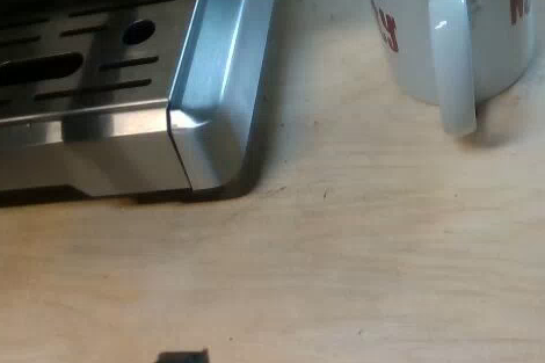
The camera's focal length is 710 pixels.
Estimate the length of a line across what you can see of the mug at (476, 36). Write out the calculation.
True size ≈ 7.8 cm
Opposite edges: (382, 36), (533, 36)
Size in pixels = 533 - 382 = 151 px
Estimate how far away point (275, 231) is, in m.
0.355
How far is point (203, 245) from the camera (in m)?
0.360
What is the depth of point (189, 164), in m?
0.346
